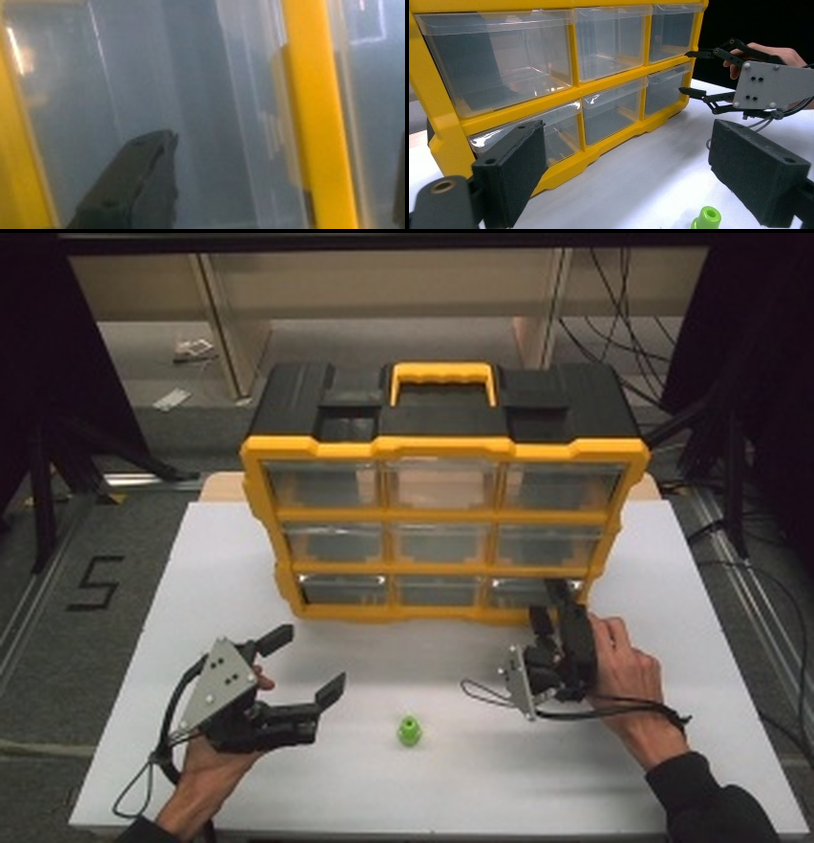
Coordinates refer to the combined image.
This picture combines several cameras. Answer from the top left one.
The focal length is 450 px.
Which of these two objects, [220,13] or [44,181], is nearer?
[220,13]

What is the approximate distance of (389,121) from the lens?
123mm

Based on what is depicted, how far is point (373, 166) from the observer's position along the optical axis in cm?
12.5

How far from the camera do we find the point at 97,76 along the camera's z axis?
0.451ft

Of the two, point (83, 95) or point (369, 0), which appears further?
point (83, 95)

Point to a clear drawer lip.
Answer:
(262,121)

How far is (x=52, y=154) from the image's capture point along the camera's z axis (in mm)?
143

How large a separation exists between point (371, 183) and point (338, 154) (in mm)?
16

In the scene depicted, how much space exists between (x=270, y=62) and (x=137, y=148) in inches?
1.78

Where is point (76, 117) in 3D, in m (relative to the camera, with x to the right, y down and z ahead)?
(-0.038, 0.001, 0.141)

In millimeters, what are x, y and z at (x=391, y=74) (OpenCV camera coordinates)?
(54, -11, 122)

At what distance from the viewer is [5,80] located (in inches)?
5.34

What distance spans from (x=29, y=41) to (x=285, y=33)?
7.6 centimetres

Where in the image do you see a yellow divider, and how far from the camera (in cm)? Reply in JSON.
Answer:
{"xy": [309, 91], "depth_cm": 11.8}

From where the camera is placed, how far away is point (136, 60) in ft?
0.44

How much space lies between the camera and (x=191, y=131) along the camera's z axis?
0.13 meters

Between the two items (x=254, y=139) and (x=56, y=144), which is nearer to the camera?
(x=254, y=139)

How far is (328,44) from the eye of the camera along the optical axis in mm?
115

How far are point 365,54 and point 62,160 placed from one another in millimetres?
97
